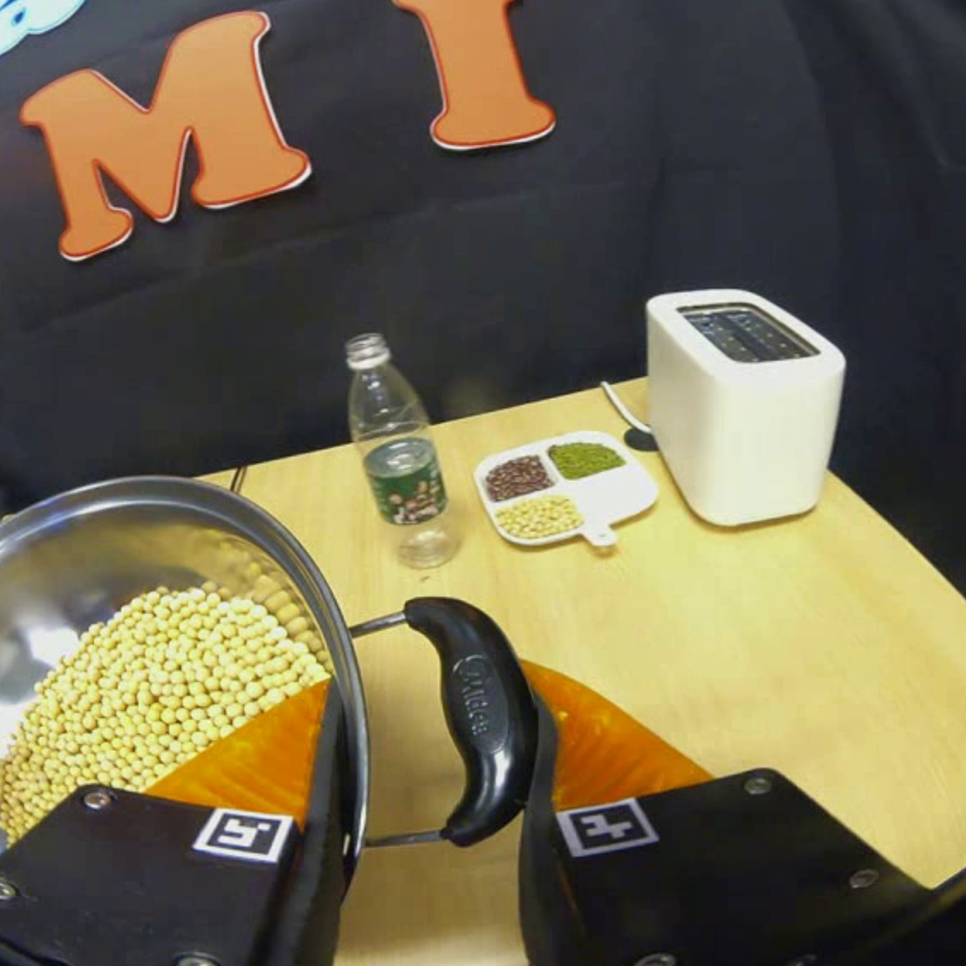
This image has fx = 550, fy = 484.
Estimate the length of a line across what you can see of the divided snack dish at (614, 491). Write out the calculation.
Real size ≈ 17.4 cm
Edges: (476, 488), (657, 488)
Size in the image = 657 - 476 = 181 px
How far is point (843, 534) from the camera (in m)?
0.356
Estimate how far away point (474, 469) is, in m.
0.598
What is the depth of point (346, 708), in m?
0.114
